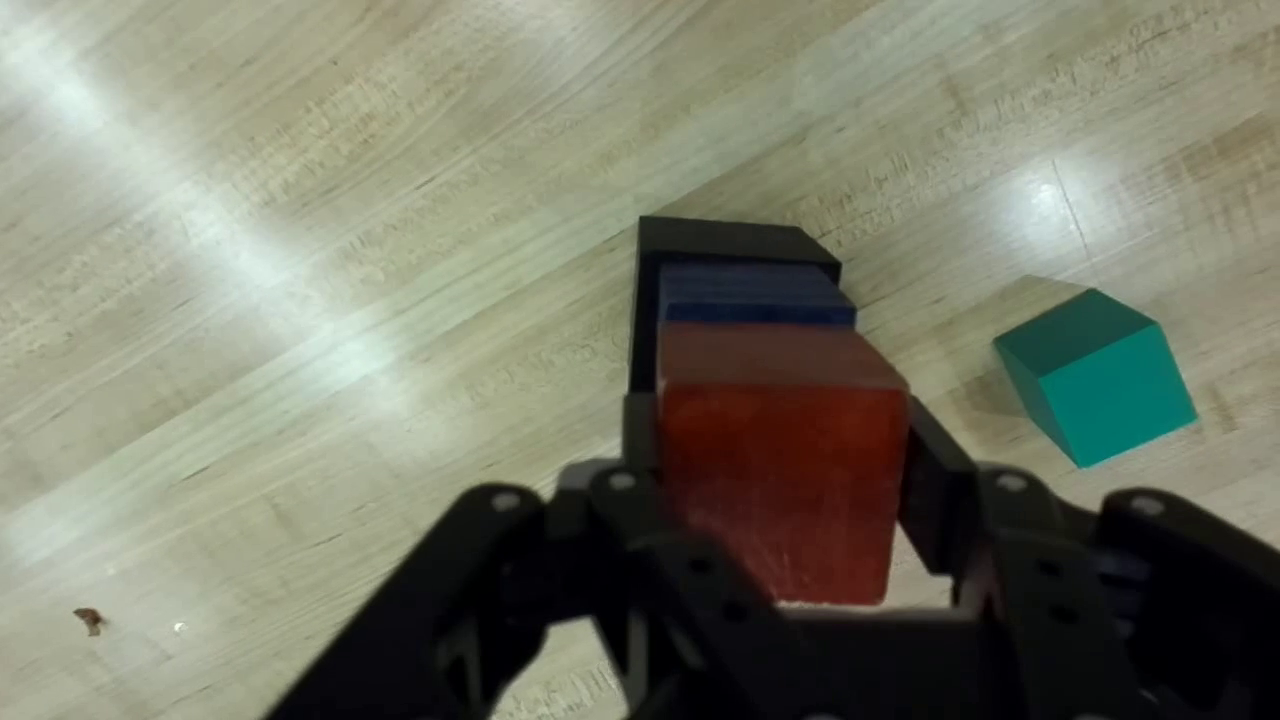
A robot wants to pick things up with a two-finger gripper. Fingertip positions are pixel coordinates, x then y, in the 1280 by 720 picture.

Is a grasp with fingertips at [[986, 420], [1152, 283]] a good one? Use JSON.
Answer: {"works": true}

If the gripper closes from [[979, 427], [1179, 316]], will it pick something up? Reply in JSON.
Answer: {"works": true}

